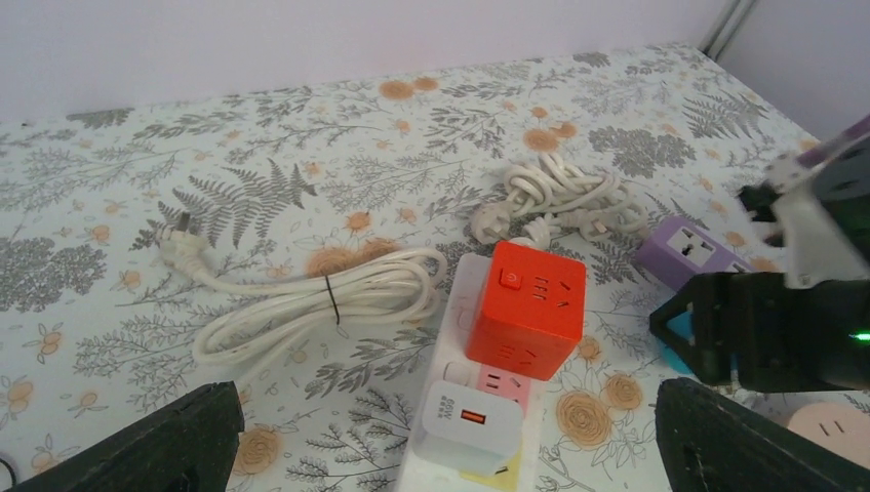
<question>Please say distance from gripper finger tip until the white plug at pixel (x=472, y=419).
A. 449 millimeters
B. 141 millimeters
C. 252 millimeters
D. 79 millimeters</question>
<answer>B. 141 millimeters</answer>
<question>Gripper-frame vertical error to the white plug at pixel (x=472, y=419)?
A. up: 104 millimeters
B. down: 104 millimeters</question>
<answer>B. down: 104 millimeters</answer>
